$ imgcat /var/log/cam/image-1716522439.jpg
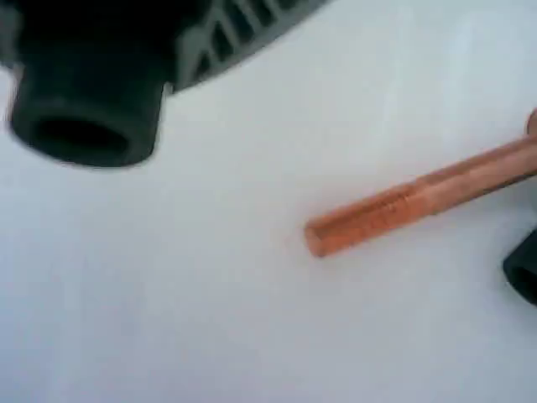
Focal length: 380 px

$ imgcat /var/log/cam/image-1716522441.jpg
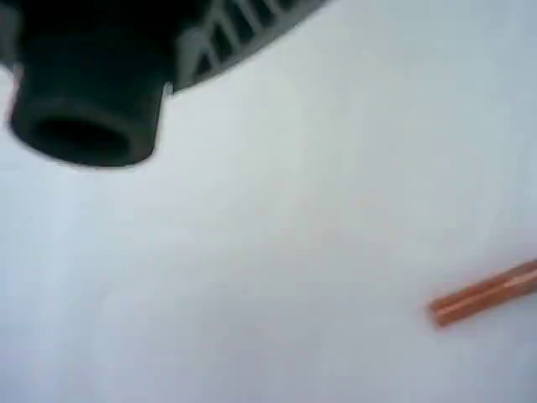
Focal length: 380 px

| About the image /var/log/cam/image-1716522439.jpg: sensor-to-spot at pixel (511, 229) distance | 18.6 cm |
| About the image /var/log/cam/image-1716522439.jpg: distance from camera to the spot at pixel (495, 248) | 18.7 cm |
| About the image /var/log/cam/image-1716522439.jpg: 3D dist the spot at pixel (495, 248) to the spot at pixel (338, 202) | 7.8 cm |
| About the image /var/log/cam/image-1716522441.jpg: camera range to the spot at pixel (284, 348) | 25.3 cm |
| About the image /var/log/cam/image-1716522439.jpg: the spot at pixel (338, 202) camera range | 19.9 cm |
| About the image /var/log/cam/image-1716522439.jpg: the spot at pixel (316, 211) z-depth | 20.0 cm |
